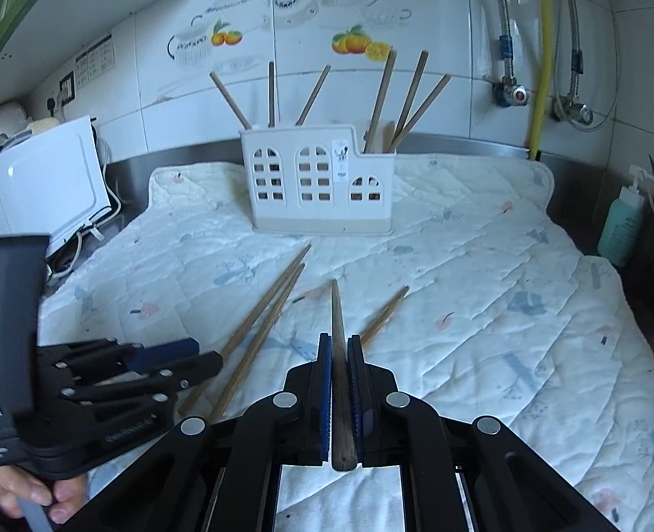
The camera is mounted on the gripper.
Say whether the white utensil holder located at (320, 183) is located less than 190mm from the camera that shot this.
no
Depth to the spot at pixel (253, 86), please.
About 449mm.
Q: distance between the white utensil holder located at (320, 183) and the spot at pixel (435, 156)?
About 213mm apart.
